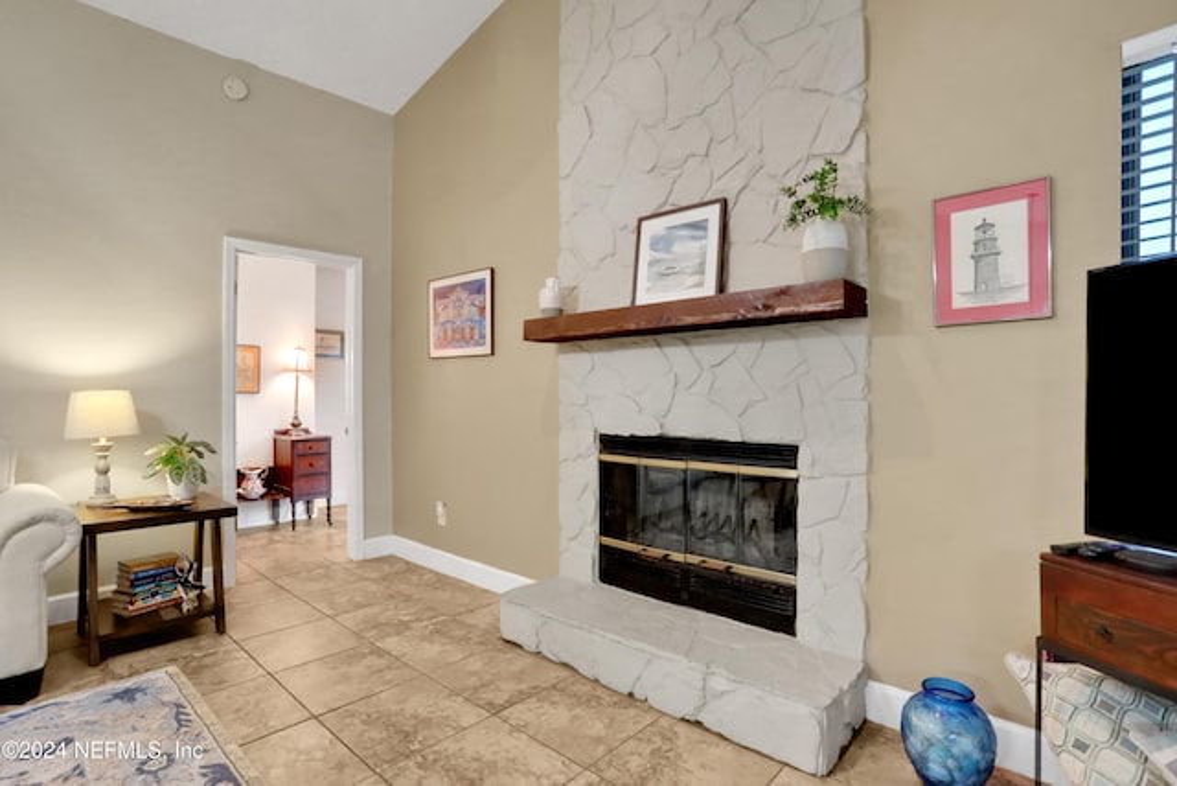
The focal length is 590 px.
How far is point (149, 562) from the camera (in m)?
2.963
